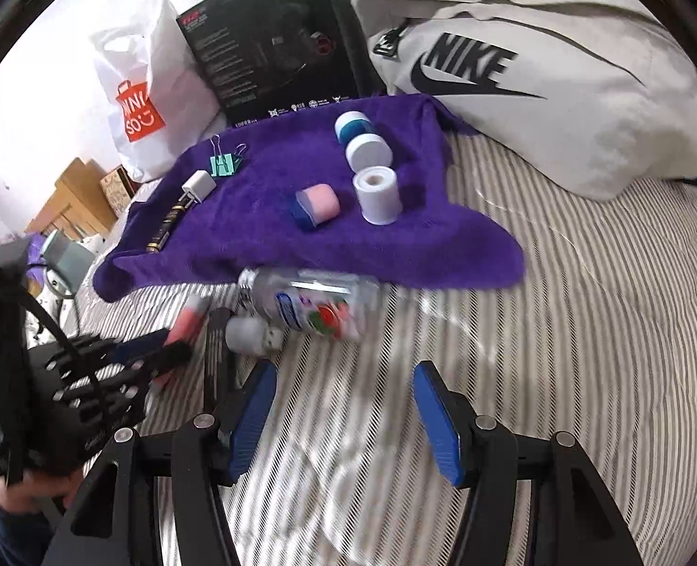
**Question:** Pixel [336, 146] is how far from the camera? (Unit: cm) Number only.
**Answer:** 27.4

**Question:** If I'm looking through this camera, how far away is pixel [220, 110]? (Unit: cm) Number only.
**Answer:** 36.1

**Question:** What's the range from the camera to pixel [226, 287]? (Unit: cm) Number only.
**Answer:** 21.2

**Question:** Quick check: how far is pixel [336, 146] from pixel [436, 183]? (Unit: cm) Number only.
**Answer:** 14.8

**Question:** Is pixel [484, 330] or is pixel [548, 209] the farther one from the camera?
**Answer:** pixel [548, 209]

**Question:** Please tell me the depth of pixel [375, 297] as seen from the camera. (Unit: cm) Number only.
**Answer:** 17.5

